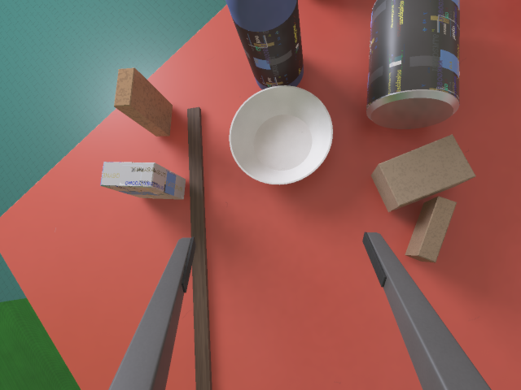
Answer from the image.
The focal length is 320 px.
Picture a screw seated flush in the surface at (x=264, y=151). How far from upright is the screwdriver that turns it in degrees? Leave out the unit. 0
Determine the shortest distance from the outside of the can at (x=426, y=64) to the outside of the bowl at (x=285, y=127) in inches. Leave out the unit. 1.3
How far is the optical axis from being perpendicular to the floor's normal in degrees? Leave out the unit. 75
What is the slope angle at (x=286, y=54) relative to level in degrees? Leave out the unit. 90
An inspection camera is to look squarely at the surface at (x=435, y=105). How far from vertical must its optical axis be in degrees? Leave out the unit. 90
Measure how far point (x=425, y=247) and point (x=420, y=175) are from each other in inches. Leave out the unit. 2.3
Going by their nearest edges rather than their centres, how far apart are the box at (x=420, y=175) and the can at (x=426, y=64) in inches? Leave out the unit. 0.7
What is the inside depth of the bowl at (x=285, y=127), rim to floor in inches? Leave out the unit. 1.0
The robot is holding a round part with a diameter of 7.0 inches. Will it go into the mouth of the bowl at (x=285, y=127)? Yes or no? No.
